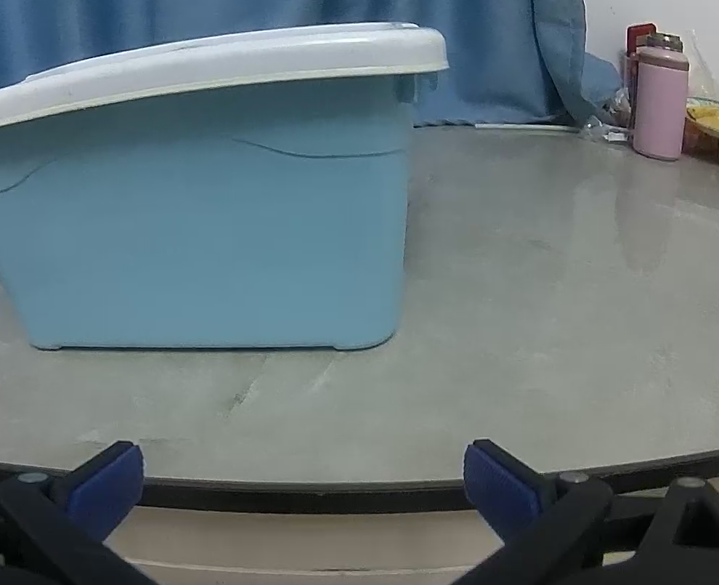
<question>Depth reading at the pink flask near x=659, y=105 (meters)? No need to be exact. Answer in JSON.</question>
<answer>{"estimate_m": 0.68}</answer>
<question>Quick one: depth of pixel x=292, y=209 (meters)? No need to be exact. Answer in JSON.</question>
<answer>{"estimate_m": 0.27}</answer>
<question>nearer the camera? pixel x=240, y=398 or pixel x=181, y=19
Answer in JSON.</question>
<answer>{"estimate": "pixel x=240, y=398"}</answer>
